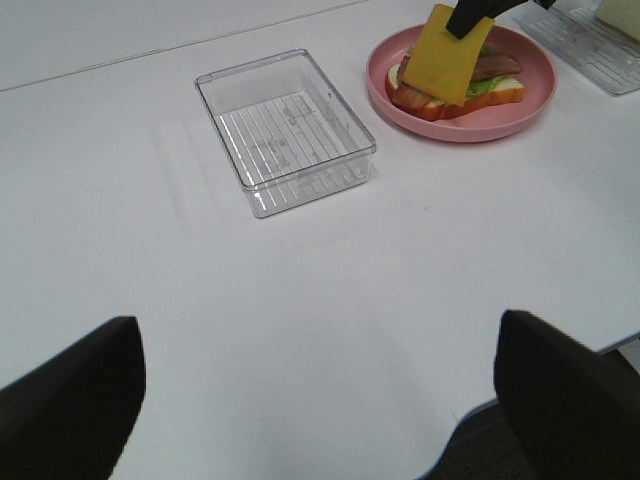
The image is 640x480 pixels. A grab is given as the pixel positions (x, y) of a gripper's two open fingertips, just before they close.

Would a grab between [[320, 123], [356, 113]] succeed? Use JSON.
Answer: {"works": true}

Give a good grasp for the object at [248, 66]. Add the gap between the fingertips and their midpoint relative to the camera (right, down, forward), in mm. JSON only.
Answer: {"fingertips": [[204, 164], [249, 153]], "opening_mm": 47, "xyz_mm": [-93, -61, 508]}

